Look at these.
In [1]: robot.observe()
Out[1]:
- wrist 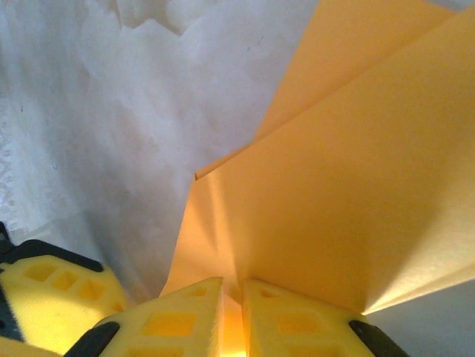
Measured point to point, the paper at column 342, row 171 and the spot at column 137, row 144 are 8.3 cm apart.
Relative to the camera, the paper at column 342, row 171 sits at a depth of 6.7 cm.
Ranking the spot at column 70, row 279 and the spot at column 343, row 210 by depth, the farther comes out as the spot at column 70, row 279.
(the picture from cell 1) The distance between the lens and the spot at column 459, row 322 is 5.8 cm.
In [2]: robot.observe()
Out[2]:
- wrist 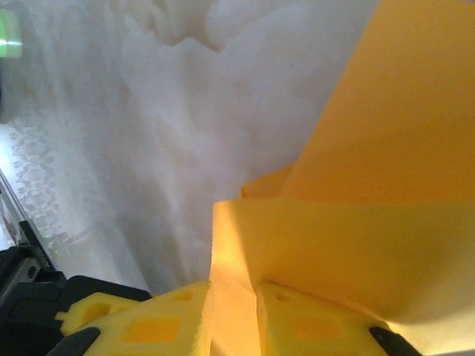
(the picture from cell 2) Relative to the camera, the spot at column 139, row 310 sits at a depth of 7.1 cm.
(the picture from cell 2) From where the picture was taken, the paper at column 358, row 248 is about 7.0 cm away.
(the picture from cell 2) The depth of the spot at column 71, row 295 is 13.2 cm.
